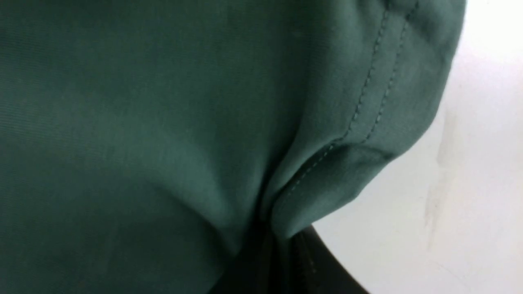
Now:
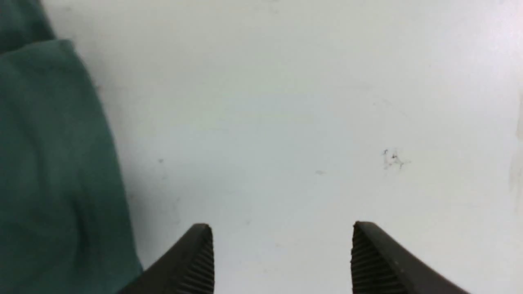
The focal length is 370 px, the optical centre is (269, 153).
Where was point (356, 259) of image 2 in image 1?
on the gripper
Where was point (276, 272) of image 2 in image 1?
out of view
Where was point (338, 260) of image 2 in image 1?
out of view
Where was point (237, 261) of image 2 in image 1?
out of view
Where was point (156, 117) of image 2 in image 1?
out of view
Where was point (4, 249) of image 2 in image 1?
out of view
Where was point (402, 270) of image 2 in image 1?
on the gripper
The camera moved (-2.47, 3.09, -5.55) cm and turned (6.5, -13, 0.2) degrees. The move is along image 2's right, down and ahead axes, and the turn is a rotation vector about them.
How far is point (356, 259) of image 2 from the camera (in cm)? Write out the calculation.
In image 1: it moves with the camera, so can't triangulate
Depth ~ 11.1 cm
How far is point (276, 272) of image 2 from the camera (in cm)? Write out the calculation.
In image 1: out of view, so can't triangulate
Depth ~ 22.7 cm
